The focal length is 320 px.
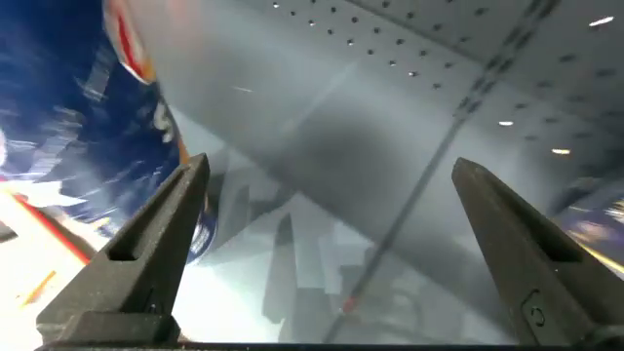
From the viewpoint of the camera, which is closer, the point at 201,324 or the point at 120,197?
the point at 120,197

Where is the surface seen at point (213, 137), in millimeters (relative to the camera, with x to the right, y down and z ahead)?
(-90, -35, 291)

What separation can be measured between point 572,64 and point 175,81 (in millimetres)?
352

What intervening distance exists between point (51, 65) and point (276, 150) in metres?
0.215

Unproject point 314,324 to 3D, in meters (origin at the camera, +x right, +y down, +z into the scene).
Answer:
(0.002, 0.100, 0.215)

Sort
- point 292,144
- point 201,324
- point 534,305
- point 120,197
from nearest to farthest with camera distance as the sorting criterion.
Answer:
point 534,305, point 120,197, point 201,324, point 292,144

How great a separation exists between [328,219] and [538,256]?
186mm

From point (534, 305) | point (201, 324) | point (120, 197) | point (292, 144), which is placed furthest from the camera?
point (292, 144)

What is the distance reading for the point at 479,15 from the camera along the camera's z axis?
0.256m

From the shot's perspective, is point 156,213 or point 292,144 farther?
point 292,144

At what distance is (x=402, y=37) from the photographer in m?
0.304

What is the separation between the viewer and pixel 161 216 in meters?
0.088

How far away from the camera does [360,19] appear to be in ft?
1.024

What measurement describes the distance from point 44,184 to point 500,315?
0.899ft

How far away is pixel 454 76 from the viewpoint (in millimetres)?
302

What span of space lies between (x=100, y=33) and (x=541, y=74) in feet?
1.007

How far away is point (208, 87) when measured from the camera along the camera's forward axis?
326 millimetres

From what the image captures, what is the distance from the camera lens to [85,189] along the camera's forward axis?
0.113m

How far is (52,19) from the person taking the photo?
0.069 meters

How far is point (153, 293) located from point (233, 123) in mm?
241

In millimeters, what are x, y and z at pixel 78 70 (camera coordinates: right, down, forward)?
(-59, -27, 81)

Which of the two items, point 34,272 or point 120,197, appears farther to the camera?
point 34,272

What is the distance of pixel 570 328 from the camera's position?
66mm
